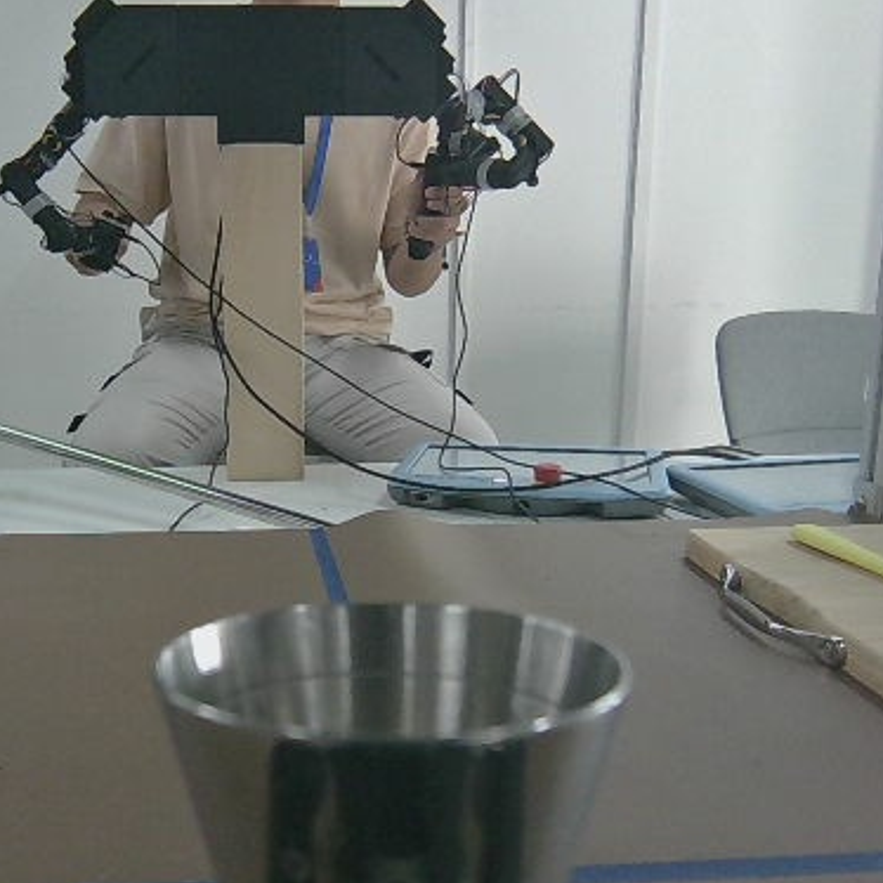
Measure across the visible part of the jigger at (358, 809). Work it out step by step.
Actual size ≈ 7.5 cm
Endpoints: (197, 809), (586, 809)
Size in the image = 586 − 197 = 389 px
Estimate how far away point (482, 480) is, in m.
1.19
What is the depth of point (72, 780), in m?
0.39
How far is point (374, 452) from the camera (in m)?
1.60
